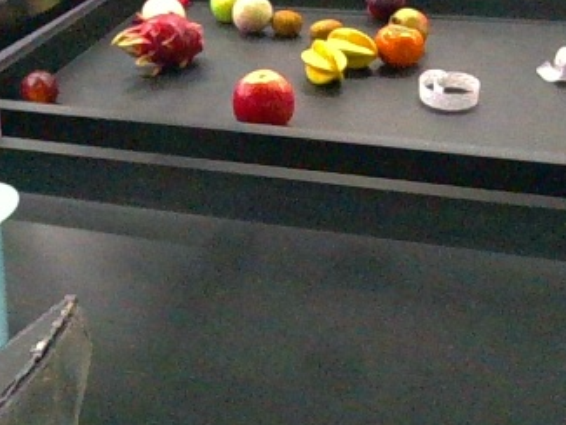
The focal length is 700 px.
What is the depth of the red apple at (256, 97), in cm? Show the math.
Actual span ≈ 9.5 cm
Opposite edges: (232, 97), (295, 97)
Span in the image = 295 - 232 = 63 px
Depth = focal length · actual span / span in the image = 700 · 9.5 / 63 = 105.6 cm
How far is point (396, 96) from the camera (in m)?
1.16
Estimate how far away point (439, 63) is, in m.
1.28
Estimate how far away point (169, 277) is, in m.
0.76
